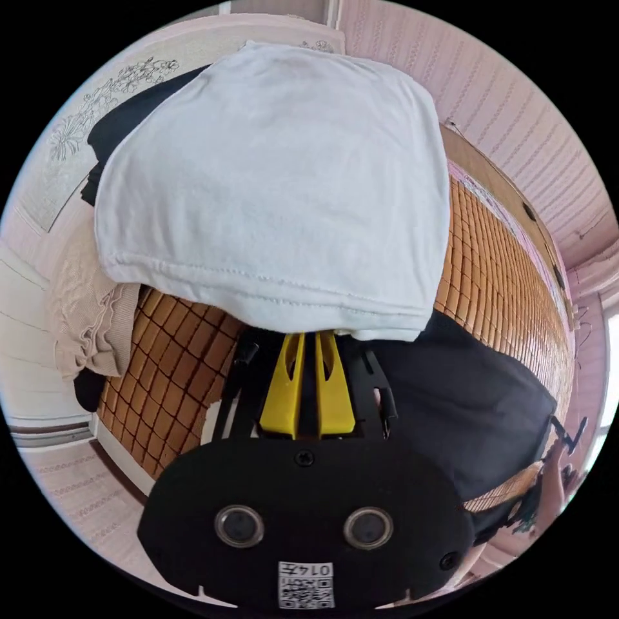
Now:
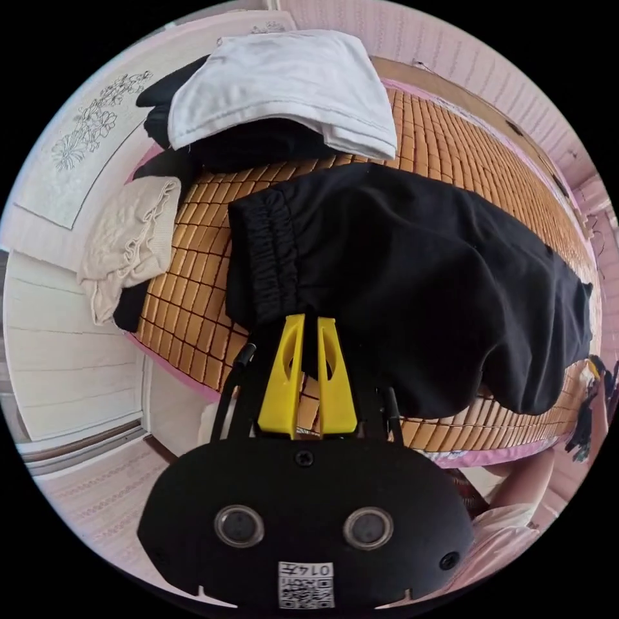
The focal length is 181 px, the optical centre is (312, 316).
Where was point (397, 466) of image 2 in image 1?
on the gripper
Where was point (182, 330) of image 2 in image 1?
[145, 441]
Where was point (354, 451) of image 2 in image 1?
on the gripper
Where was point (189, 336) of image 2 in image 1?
[153, 450]
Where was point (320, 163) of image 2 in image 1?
hidden
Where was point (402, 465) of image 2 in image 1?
on the gripper
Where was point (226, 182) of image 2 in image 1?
hidden
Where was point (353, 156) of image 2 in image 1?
hidden
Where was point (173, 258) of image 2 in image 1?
[132, 356]
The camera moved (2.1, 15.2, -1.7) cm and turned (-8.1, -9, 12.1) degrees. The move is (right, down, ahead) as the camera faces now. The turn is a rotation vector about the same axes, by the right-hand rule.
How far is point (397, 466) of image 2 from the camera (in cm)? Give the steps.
Match in image 1: it moves with the camera, so can't triangulate
Depth by eye ≈ 4.1 cm
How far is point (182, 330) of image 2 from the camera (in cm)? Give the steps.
Match in image 1: (145, 441)
Lens distortion: too large to triangulate
Depth by eye ≈ 20.0 cm
